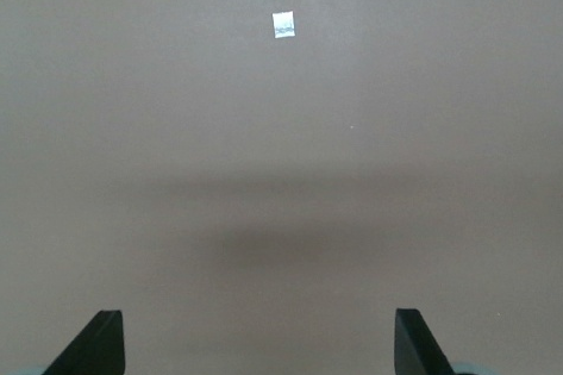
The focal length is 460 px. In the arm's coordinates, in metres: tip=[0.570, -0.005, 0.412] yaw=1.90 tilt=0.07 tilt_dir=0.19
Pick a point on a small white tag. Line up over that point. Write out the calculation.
Small white tag: pixel (282, 20)
Spot straight below the gripper: (283, 141)
Error right in the image ~ 0.003 m
Error up in the image ~ 0.147 m
Image right, in the arm's axes = (cos(yaw), sin(yaw)) = (cos(1.90), sin(1.90)) = (-0.323, 0.946)
Image up, in the arm's axes = (-sin(yaw), cos(yaw)) = (-0.946, -0.323)
Move = error right * image right + error up * image up = 0.003 * (-0.323, 0.946) + 0.147 * (-0.946, -0.323) = (-0.140, -0.045) m
New position = tip + move = (0.570, -0.005) + (-0.140, -0.045) = (0.430, -0.050) m
Distance to move = sqrt((-0.140)**2 + (-0.045)**2) = 0.147 m
Lined up to begin with (within 0.02 m)? 0.147 >= 0.02, so no
